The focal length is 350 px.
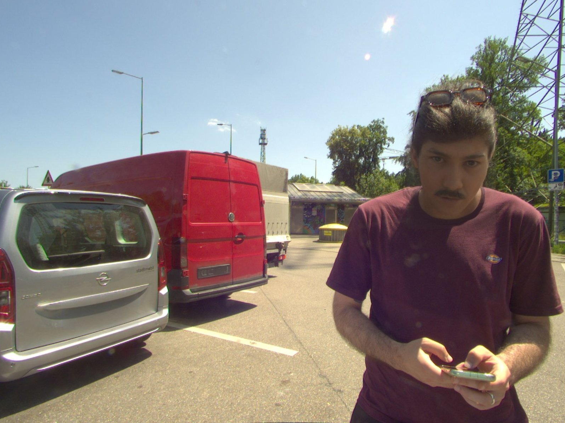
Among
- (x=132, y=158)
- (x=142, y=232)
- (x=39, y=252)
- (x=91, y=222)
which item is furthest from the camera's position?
(x=132, y=158)

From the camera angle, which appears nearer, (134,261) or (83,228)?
(83,228)

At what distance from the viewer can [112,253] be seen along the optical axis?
332 centimetres

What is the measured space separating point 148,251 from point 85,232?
732 mm

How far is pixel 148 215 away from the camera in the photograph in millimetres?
3885

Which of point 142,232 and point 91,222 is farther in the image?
point 142,232

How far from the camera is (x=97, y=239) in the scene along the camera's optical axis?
10.8 ft

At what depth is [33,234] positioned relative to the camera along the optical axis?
9.84ft

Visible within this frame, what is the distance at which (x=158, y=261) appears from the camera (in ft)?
13.0

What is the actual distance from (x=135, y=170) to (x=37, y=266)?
9.87 ft

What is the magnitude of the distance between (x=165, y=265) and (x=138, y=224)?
0.54 m

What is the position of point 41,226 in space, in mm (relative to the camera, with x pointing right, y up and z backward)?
(-2273, -136, -3147)

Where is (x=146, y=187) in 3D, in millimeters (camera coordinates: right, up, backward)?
(-2259, 354, -5410)

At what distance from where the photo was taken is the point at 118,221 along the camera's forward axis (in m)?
3.61

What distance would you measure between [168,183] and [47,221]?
6.62ft

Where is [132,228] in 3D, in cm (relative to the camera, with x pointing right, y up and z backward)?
(-168, -18, -369)

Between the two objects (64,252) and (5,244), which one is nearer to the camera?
(5,244)

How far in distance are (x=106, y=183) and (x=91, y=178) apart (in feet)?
2.16

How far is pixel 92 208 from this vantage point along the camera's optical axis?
336cm

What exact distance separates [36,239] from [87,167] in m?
4.25

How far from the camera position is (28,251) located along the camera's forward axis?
2.83 meters

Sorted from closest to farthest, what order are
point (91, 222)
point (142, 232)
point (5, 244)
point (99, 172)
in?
point (5, 244) < point (91, 222) < point (142, 232) < point (99, 172)

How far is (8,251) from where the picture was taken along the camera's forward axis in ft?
8.95
